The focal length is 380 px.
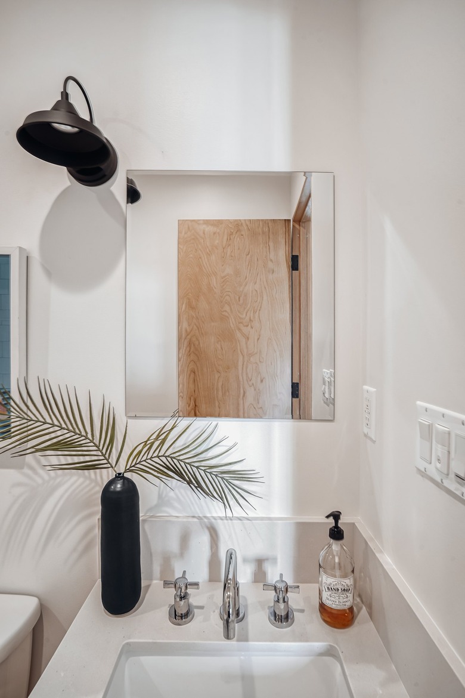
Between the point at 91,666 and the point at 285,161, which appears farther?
the point at 285,161

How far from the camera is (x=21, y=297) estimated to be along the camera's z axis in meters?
0.98

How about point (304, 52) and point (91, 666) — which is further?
point (304, 52)

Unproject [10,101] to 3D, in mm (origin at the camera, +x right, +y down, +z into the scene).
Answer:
(-578, -643, 990)

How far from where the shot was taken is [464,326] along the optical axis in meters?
0.53

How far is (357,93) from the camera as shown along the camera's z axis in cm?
98

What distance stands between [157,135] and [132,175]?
0.12 meters

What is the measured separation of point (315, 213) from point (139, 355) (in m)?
0.58

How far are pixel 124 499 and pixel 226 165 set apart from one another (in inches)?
33.4

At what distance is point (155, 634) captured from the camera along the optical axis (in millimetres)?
803

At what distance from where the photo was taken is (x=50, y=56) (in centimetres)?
98

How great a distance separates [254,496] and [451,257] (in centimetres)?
71

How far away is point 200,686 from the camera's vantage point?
0.78 m

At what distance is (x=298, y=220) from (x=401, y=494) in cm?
67

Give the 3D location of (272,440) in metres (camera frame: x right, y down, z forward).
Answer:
(0.10, 0.24, 0.98)

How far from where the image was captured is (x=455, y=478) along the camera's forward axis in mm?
554

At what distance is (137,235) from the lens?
38.8 inches

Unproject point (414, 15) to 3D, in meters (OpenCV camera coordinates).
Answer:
(0.32, -0.59, 0.68)

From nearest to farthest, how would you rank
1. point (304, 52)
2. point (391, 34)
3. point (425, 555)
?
point (425, 555), point (391, 34), point (304, 52)

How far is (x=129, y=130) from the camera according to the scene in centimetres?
99

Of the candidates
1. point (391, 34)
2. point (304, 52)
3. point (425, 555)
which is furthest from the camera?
point (304, 52)

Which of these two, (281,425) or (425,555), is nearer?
(425,555)

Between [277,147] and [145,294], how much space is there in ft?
1.67
